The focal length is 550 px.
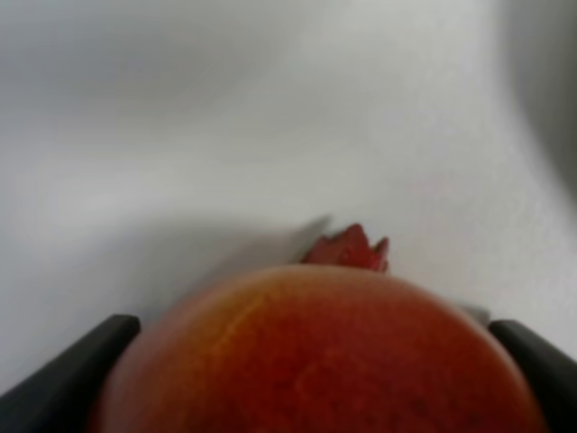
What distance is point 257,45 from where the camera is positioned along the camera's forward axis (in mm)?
98

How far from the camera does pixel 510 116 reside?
0.335 feet

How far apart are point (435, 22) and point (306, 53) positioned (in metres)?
0.02

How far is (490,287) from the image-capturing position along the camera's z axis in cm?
11.0

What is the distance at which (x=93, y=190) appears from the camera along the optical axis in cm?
10.2

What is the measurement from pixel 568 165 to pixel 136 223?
8.3cm

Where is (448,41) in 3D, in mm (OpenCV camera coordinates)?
(29, -30, 98)

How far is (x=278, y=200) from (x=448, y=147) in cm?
3.3

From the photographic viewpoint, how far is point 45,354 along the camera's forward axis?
4.26 inches

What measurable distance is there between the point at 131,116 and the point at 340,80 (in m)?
0.04

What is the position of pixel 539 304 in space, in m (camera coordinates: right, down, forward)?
(0.051, 0.018, 0.111)

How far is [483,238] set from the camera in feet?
0.35

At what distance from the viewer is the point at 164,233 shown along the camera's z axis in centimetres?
10.6

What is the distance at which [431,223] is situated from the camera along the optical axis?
0.11 meters

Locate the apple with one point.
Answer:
[315,353]
